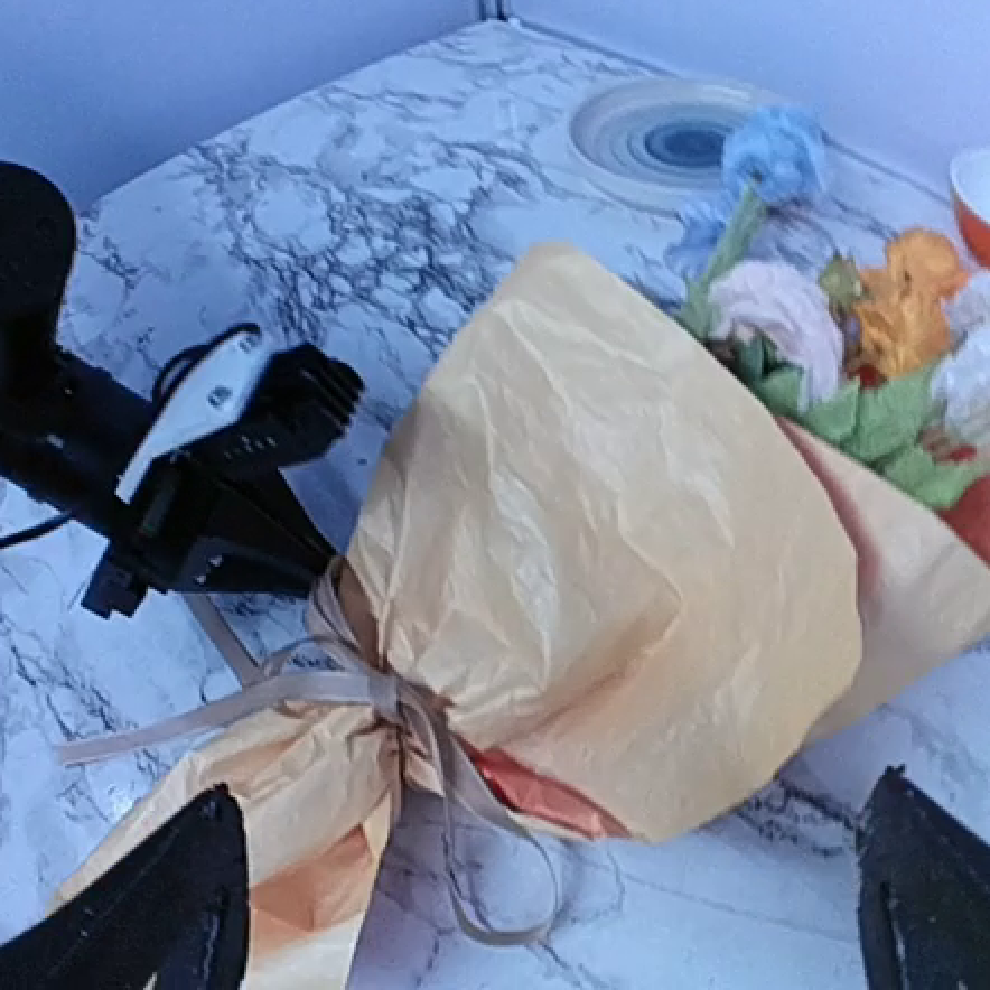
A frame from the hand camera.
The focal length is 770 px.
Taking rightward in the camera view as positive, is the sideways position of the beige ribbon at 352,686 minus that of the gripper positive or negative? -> negative
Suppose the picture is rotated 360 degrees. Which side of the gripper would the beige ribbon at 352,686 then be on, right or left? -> left
